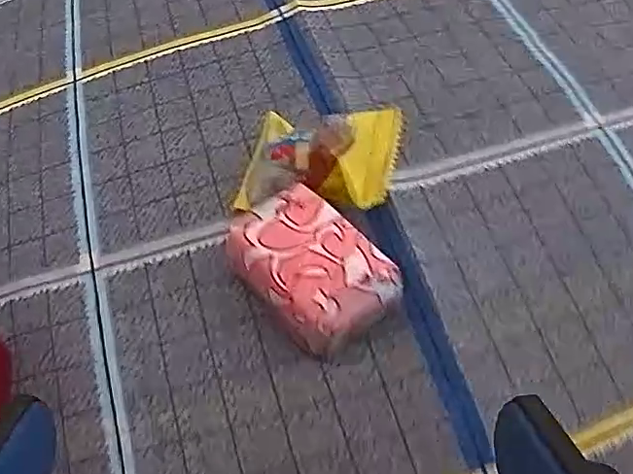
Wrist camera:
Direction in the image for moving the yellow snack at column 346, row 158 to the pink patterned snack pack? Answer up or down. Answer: down
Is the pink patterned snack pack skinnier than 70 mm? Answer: Yes
